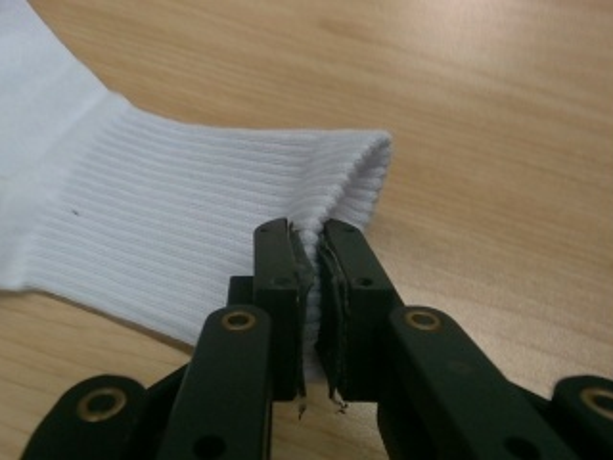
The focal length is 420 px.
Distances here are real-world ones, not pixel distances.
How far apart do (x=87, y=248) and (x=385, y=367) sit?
0.092 meters

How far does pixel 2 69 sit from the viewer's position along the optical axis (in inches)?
6.32

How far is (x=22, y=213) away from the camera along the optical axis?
135 millimetres

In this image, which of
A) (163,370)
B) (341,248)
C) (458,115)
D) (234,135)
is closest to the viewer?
(341,248)

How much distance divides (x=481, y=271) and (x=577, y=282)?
0.029 m

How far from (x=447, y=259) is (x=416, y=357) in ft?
0.265

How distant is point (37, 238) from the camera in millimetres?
132

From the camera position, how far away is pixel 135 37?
6.70 inches

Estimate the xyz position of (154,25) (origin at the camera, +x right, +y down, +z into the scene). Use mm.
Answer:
(-66, -88, 173)

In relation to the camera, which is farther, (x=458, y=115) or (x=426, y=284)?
(x=458, y=115)

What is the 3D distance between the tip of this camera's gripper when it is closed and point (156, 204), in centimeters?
4.7

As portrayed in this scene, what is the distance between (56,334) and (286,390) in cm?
8.8

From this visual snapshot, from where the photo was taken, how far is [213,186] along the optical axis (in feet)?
0.396

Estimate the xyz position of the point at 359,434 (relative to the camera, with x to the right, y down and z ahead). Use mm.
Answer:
(14, 56, 116)

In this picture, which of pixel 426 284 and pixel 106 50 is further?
pixel 106 50

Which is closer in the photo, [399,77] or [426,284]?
[426,284]

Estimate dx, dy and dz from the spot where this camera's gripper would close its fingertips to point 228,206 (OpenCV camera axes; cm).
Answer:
(-2.0, -1.3, 0.3)

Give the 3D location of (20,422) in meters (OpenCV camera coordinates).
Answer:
(-0.083, 0.056, 0.112)

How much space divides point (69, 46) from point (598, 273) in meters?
0.214

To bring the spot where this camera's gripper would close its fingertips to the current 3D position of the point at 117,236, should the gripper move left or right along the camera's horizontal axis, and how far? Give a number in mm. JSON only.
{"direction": "left", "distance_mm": 54}

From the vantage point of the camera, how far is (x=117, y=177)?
132 mm

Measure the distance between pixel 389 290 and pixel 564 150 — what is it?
0.117 metres

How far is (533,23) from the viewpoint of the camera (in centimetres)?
17.9

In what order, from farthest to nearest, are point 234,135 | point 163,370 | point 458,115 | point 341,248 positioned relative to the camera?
point 458,115, point 234,135, point 163,370, point 341,248

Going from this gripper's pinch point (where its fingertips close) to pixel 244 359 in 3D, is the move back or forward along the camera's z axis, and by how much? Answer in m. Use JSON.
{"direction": "back", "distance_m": 0.053}

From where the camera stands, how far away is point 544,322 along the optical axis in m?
0.131

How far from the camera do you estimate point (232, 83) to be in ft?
0.532
